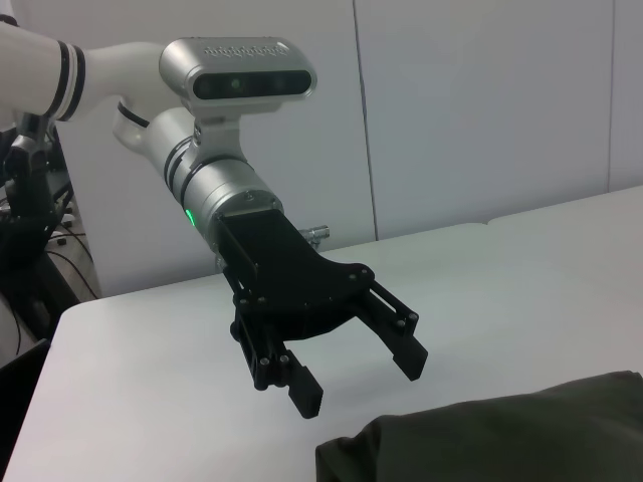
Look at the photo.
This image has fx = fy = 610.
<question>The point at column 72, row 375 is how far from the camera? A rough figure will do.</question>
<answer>About 0.63 m.</answer>
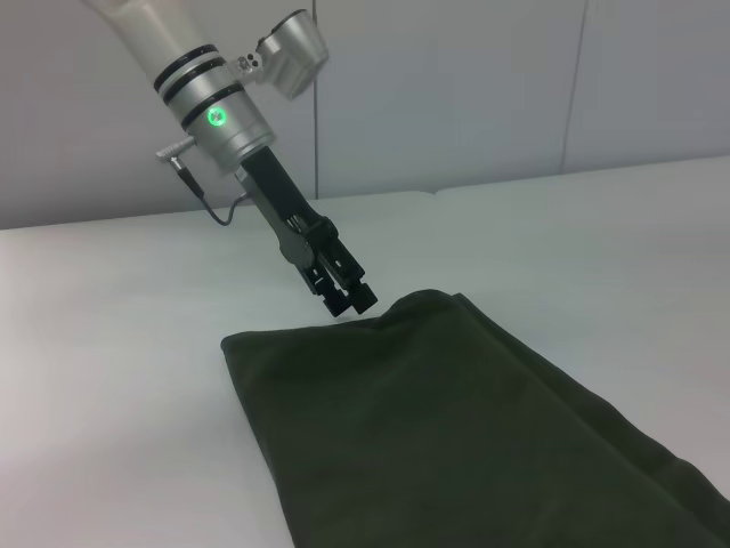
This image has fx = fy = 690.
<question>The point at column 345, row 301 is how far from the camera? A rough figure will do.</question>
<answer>About 0.56 m.</answer>
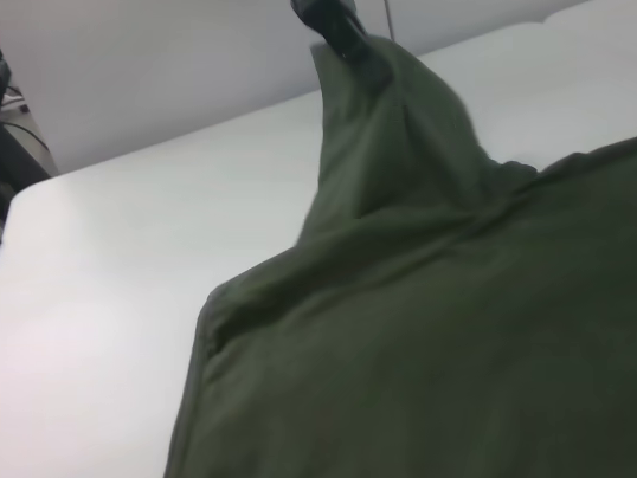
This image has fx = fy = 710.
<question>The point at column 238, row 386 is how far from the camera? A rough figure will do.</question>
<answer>About 0.41 m.</answer>
